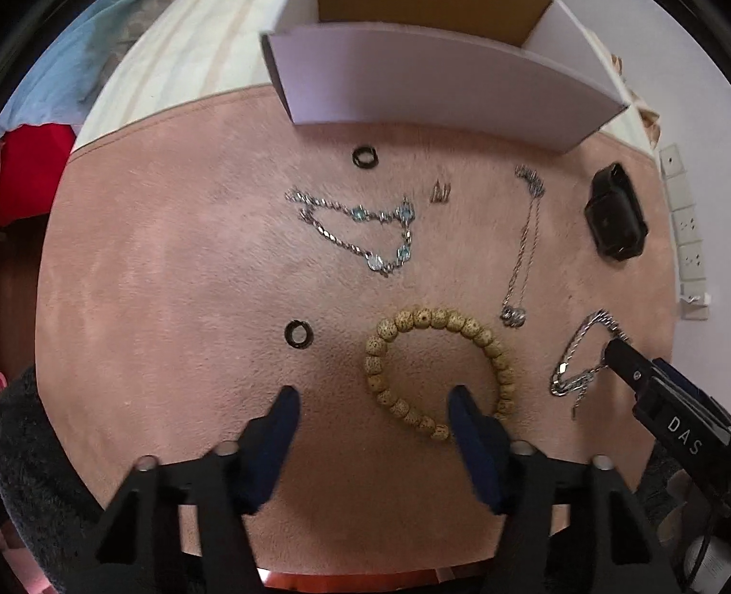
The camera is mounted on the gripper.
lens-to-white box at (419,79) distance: 0.107 m.
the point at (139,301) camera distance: 0.136 m.
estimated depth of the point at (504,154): 0.149 m.
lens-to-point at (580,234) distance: 0.148 m.
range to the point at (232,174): 0.142 m.
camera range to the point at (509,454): 0.070 m.
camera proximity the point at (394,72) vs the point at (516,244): The point at (394,72).
